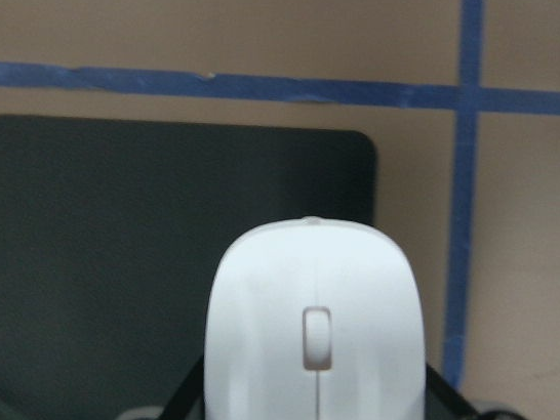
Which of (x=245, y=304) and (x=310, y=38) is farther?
(x=310, y=38)

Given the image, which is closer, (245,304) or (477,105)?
(245,304)

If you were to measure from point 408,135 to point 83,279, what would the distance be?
0.491 feet

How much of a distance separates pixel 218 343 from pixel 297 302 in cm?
2.5

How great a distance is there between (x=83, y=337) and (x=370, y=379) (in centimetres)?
12.8

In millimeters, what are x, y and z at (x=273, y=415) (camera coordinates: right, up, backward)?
(-2, -58, -136)

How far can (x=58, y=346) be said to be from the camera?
0.202 m

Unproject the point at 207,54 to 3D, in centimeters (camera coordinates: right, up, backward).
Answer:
(-3.0, 6.4, -19.3)

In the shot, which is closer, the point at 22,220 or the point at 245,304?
the point at 245,304

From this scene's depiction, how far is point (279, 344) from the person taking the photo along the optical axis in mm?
139

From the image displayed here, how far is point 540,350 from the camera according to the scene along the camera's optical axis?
218 millimetres

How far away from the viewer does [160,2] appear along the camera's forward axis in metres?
0.190

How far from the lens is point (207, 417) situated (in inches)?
5.15

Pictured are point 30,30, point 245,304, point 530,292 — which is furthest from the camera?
point 530,292

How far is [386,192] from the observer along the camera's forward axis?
204 mm

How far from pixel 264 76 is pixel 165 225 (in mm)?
74

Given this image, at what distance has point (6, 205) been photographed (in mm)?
195

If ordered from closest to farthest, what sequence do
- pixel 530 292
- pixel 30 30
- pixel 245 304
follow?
pixel 245 304 < pixel 30 30 < pixel 530 292

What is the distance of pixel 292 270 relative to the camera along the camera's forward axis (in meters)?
0.141

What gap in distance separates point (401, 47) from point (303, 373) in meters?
0.137

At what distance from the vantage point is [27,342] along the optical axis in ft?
0.661

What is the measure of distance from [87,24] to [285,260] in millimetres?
129

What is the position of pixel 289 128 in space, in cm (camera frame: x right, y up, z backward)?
(0.4, 3.4, -19.8)
